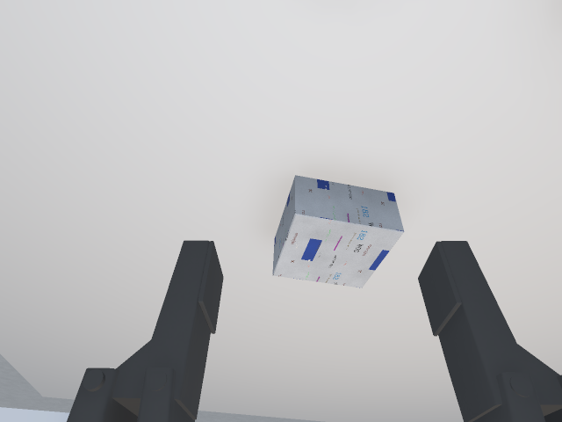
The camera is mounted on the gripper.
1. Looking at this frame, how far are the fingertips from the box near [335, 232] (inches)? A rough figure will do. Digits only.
6
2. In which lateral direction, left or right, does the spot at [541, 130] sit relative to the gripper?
right
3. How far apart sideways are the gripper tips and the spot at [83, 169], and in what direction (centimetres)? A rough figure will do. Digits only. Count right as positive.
-18
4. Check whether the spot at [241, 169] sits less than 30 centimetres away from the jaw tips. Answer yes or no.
Yes
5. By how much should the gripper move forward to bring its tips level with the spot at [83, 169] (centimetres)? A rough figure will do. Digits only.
14
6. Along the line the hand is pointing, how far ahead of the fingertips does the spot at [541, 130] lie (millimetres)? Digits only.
141
